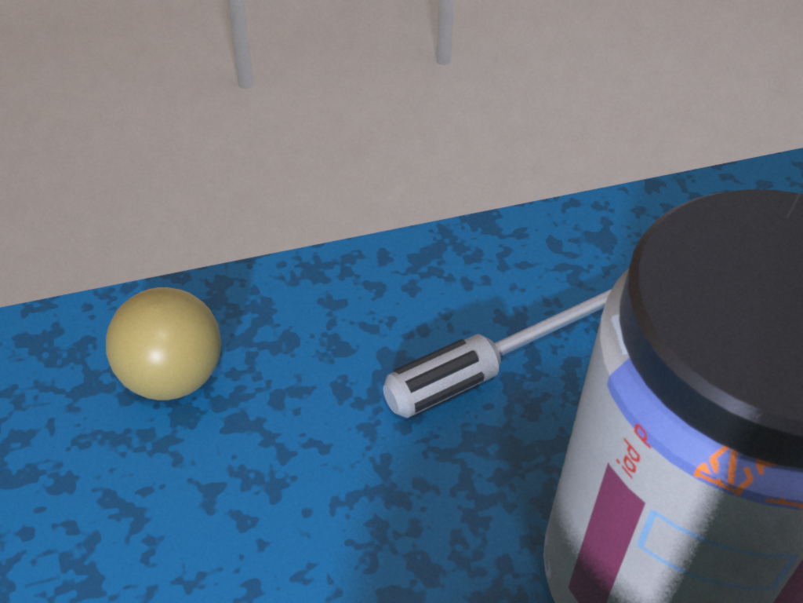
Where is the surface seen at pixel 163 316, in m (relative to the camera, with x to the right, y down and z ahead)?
(-0.080, 0.005, 0.335)

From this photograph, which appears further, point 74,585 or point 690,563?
point 74,585

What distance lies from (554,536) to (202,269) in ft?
0.61

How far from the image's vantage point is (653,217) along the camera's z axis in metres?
0.43

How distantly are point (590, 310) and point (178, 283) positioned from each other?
0.535 ft

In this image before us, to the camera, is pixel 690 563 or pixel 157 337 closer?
pixel 690 563

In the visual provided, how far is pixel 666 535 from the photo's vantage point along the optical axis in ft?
0.77

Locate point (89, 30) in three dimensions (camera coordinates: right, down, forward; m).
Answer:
(-0.616, -0.534, 1.956)

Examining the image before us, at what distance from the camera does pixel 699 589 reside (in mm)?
243

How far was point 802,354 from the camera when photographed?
20.7 cm

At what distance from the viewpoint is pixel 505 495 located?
1.104 feet

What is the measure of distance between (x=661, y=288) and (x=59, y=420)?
22.8cm

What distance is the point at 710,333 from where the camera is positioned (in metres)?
0.21

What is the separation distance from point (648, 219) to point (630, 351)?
21.9 cm

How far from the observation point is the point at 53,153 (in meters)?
1.71

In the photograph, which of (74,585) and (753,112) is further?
(753,112)

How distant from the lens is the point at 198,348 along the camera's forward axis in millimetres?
339
